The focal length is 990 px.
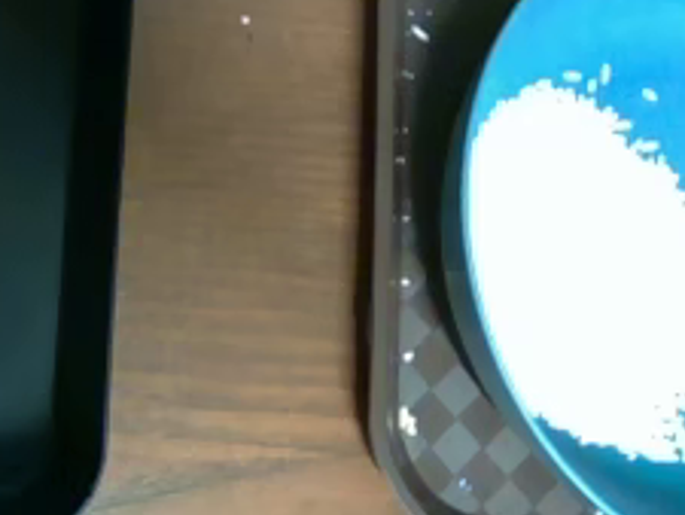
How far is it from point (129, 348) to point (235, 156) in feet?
0.223

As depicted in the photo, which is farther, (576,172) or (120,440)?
(576,172)

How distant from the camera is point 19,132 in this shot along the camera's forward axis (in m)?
0.279

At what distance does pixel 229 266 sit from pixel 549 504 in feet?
0.408

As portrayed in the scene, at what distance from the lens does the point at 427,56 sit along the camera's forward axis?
33.3 centimetres

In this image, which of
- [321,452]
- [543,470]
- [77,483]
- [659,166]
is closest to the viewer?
[77,483]

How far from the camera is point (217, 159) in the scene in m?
0.304

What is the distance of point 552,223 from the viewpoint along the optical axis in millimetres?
338

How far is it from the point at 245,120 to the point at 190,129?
18mm

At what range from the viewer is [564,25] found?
1.099 feet

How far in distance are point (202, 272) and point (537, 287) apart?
0.107 metres

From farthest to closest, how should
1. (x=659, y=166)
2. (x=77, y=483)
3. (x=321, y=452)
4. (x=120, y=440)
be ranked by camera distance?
1. (x=659, y=166)
2. (x=321, y=452)
3. (x=120, y=440)
4. (x=77, y=483)

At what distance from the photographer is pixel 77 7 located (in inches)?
11.39

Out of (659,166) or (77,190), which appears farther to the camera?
(659,166)

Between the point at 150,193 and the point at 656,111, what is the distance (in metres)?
0.173

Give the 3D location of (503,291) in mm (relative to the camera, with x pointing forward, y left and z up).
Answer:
(327, -47, -10)

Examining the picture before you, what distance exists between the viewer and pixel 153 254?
29.3 cm

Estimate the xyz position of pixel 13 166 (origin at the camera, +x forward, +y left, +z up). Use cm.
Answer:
(27.7, 9.5, 2.7)

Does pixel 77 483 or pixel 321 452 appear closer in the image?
pixel 77 483

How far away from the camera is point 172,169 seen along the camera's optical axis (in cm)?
29.8

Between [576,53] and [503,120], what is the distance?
3.5 cm

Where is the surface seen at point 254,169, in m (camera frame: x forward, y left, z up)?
(0.308, 0.028, 0.027)

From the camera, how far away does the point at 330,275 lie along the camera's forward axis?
314mm
